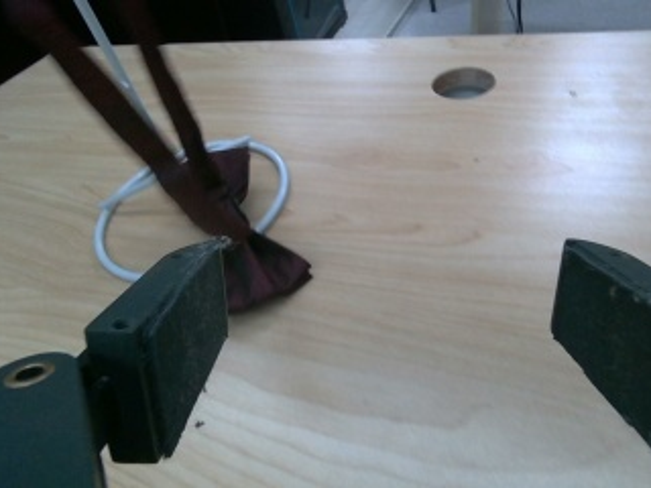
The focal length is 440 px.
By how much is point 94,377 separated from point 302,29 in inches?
77.58

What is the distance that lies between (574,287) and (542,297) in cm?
12.8

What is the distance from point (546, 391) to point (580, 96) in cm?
22.5

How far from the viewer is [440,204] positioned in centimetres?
26.0

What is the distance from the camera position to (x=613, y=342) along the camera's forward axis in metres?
0.076

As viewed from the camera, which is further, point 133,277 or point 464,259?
point 133,277

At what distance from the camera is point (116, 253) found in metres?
0.296

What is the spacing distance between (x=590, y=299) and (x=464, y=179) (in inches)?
7.74

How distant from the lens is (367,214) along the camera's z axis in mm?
268

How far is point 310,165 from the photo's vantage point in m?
0.314

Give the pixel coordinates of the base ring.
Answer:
[275,181]

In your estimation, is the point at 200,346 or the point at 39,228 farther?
the point at 39,228

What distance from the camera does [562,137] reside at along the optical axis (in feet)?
0.900

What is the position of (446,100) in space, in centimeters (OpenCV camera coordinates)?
(9.3, -11.0, 33.1)

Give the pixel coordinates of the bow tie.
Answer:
(255, 267)

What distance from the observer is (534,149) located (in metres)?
0.273

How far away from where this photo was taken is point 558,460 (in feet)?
0.520

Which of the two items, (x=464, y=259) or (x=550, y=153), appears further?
(x=550, y=153)

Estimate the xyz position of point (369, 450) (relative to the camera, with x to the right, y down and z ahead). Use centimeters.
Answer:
(1.8, 8.4, 17.8)
